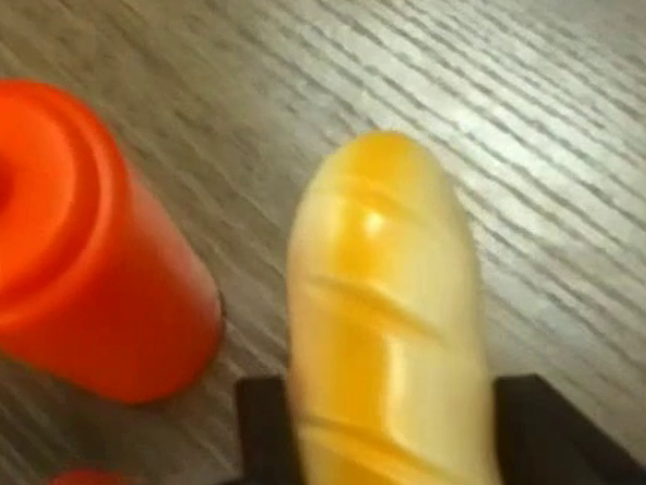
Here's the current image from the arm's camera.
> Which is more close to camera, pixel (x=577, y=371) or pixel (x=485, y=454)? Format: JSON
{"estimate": "pixel (x=485, y=454)"}
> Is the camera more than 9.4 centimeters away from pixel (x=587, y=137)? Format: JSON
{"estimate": true}
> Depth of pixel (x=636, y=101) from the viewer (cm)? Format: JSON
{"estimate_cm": 22.5}
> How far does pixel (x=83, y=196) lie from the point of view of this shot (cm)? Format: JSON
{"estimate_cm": 13.5}
